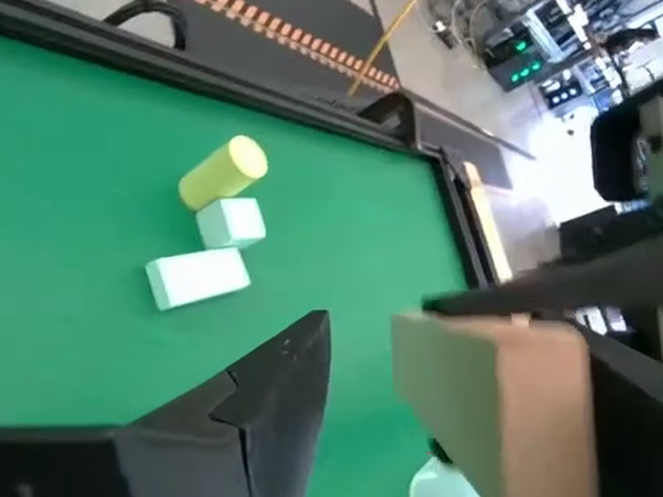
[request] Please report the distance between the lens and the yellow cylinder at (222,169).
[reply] 297 mm
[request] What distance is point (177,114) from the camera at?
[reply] 348 mm
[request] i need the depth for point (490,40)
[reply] 4305 mm
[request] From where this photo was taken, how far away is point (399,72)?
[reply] 2880 mm
